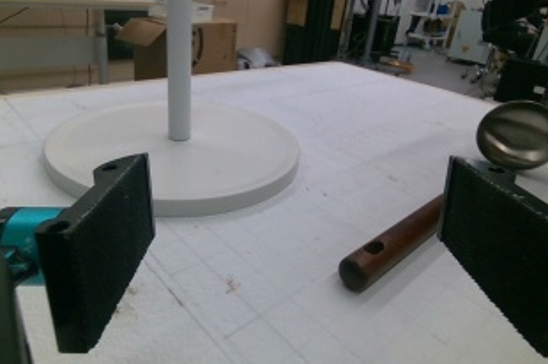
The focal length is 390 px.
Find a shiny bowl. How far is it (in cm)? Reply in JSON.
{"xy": [518, 135], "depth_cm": 37.1}
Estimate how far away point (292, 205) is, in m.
0.277
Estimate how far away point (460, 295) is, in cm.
21.0
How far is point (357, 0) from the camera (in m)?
3.490
